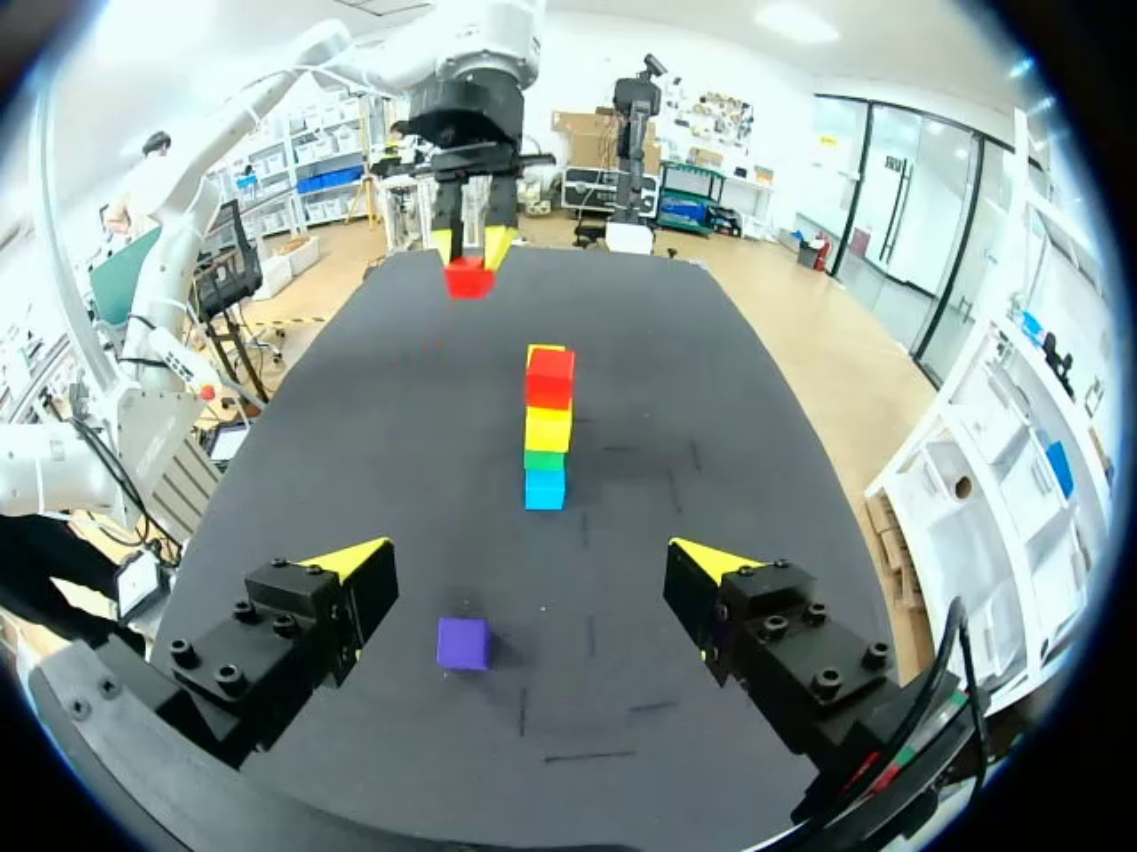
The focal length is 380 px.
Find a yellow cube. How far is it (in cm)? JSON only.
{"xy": [546, 425], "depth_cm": 25.8}
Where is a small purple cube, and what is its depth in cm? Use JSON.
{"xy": [464, 638], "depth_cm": 19.8}
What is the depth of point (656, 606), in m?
0.242
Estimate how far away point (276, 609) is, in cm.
5.5
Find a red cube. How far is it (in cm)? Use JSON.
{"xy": [551, 371], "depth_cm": 24.3}
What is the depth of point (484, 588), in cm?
25.2
